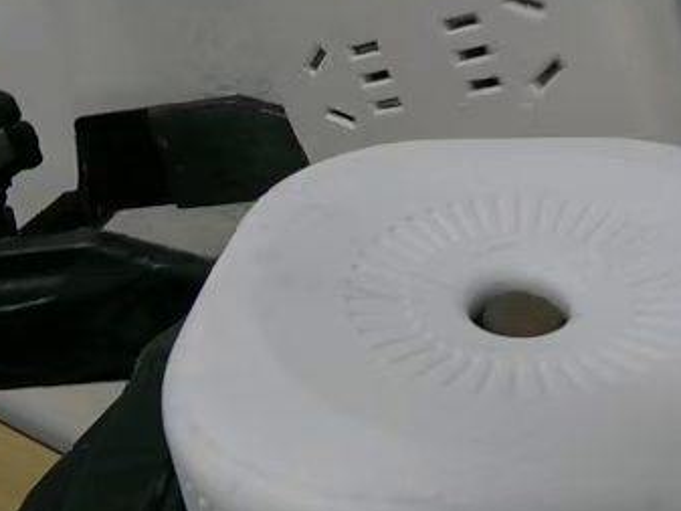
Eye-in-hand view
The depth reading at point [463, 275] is 71 mm.
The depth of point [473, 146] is 88 mm.
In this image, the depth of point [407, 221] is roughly 78 mm.
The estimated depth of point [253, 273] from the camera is 72 mm.
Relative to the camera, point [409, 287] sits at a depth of 70 mm.
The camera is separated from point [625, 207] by 75 mm.
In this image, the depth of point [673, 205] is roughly 74 mm.
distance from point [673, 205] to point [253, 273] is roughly 41 mm
